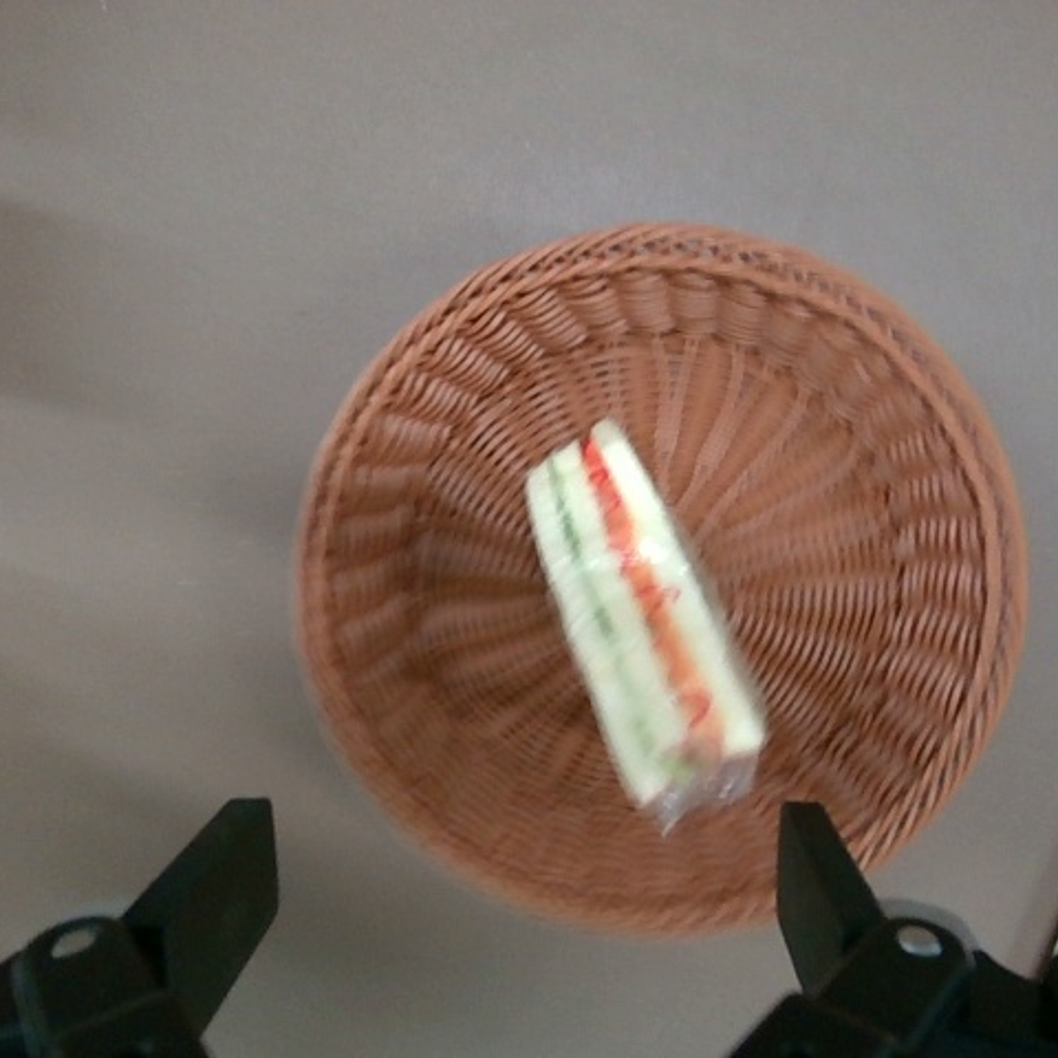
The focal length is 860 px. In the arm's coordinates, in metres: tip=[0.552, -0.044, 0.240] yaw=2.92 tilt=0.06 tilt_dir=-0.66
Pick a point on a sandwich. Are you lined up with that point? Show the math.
Sandwich: pixel (646, 611)
Going straight down, the gripper lands at: (581, 629)
Error right in the picture ≈ 0.024 m
Error up in the picture ≈ 0.007 m
Picture right, in the arm's axes = (cos(yaw), sin(yaw)) = (cos(2.92), sin(2.92)) = (-0.976, 0.220)
Picture up, in the arm's axes = (-sin(yaw), cos(yaw)) = (-0.220, -0.976)
Move = error right × picture right + error up × picture up = 0.024 × (-0.976, 0.220) + 0.007 × (-0.220, -0.976) = (-0.025, -0.002) m
Goal = tip + move = (0.552, -0.044) + (-0.025, -0.002) = (0.527, -0.046) m
Length of the move = √((-0.025)² + (-0.002)²) = 0.025 m
Lined up (within 0.02 m)? 0.025 ≥ 0.02, so no
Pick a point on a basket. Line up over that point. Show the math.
Basket: pixel (856, 375)
Going straight down, the gripper lands at: (581, 629)
Error right in the picture ≈ 0.109 m
Error up in the picture ≈ 0.090 m
Picture right, in the arm's axes = (cos(yaw), sin(yaw)) = (cos(2.92), sin(2.92)) = (-0.976, 0.220)
Picture up, in the arm's axes = (-sin(yaw), cos(yaw)) = (-0.220, -0.976)
Move = error right × picture right + error up × picture up = 0.109 × (-0.976, 0.220) + 0.090 × (-0.220, -0.976) = (-0.126, -0.064) m
Goal = tip + move = (0.552, -0.044) + (-0.126, -0.064) = (0.426, -0.108) m
Length of the move = √((-0.126)² + (-0.064)²) = 0.141 m
Lined up to begin with (within 0.02 m)? 0.141 ≥ 0.02, so no
